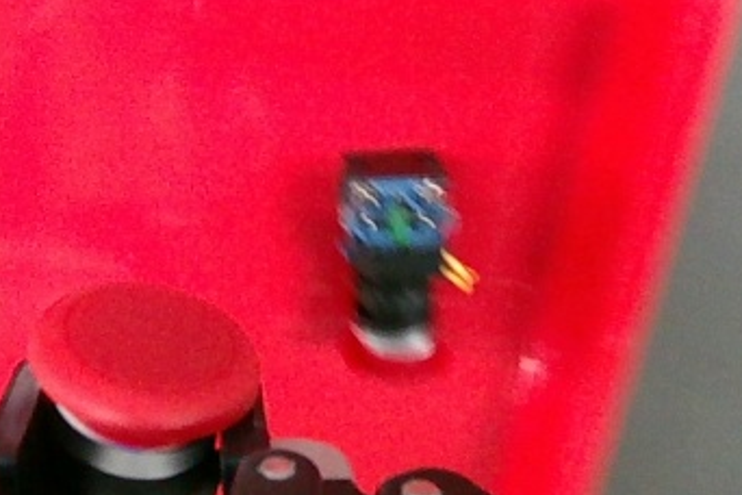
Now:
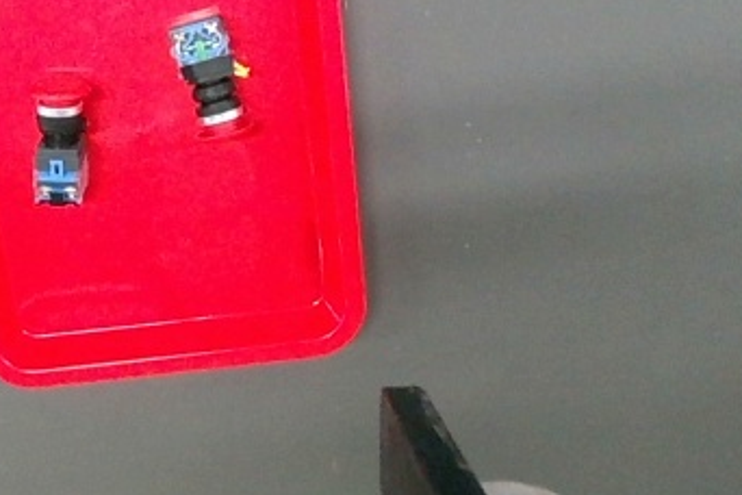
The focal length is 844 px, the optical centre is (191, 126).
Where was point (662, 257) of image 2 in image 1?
out of view
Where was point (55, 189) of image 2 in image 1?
hidden
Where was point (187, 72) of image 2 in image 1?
[364, 257]
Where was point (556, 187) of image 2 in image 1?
out of view
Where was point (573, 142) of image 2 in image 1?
out of view
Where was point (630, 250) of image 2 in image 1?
out of view
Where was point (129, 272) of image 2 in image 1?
out of view
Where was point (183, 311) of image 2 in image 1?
out of view
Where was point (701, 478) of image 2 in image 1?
out of view
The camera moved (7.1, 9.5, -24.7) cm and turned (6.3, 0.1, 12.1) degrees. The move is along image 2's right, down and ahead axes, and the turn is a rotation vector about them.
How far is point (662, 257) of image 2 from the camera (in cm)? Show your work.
In image 1: out of view, so can't triangulate
Depth by eye: about 58.0 cm
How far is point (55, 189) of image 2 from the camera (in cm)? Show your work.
In image 1: hidden, so can't triangulate
Depth by eye: about 53.4 cm
